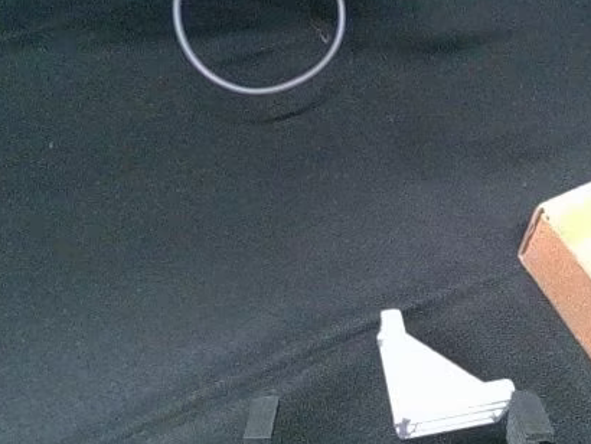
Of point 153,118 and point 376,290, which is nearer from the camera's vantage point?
point 376,290

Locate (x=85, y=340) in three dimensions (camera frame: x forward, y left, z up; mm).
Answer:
(248, 87, -50)

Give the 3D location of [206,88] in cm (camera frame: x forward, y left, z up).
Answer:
(32.7, 5.0, 7.6)

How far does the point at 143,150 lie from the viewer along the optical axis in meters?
0.30

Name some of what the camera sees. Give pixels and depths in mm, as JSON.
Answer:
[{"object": "angle iron", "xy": [434, 388], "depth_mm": 189}]

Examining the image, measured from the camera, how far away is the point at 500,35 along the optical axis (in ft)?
1.11

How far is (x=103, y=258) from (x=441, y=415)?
16.7cm

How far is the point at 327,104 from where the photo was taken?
12.38 inches

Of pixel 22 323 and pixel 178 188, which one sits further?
pixel 178 188

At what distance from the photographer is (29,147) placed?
0.31 m

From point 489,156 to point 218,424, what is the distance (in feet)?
0.60

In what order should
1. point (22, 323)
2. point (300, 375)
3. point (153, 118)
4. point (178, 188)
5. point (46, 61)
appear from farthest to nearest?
point (46, 61), point (153, 118), point (178, 188), point (22, 323), point (300, 375)

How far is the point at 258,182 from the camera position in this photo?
288 millimetres

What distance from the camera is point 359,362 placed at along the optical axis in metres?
0.23

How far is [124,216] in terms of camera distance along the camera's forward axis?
11.12 inches

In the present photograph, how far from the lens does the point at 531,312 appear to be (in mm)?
238

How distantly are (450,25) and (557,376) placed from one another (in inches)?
8.84

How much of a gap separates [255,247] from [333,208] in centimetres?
4.2
